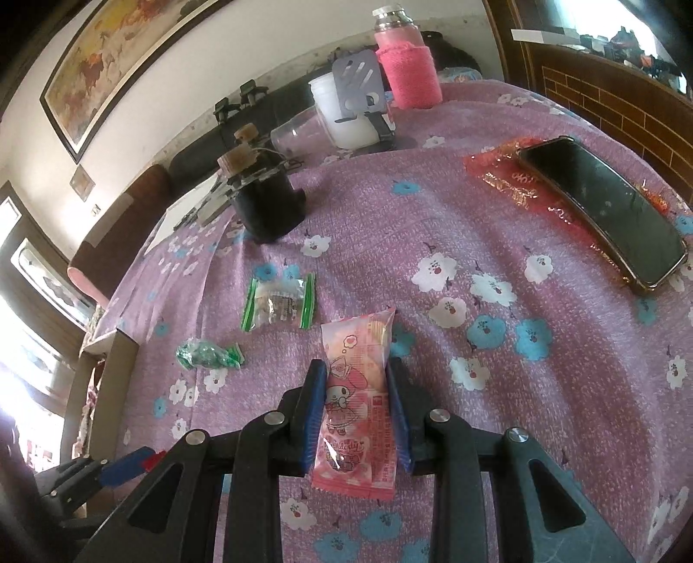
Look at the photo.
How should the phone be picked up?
Grip it gently by its edges so the screen isn't pressed or scratched.
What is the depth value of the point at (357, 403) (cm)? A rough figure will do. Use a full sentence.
Along the camera's viewing axis, the point at (357, 403) is 11 cm out.
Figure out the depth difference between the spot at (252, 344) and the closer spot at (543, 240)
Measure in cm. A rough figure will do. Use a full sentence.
The spot at (252, 344) is farther from the camera than the spot at (543, 240) by 4 cm.
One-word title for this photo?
Tabletop
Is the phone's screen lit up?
No, the phone's screen is dark.
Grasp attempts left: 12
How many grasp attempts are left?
12 grasp attempts
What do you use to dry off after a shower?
A towel
